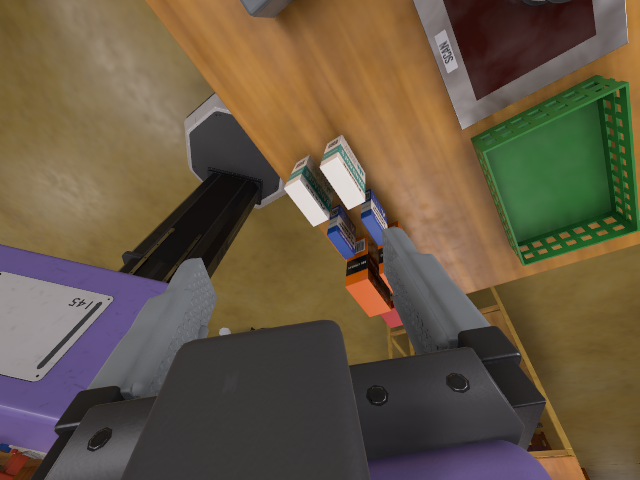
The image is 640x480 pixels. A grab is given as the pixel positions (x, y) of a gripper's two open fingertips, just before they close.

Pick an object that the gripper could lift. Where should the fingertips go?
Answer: [[324, 187], [368, 167]]

